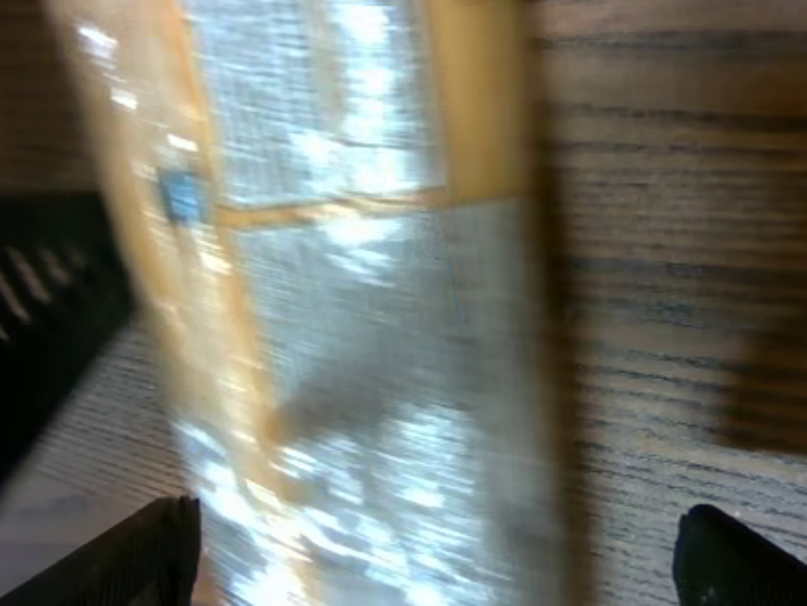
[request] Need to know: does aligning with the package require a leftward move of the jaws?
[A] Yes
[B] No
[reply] [A] Yes
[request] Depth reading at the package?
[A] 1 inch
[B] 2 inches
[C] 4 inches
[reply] [C] 4 inches
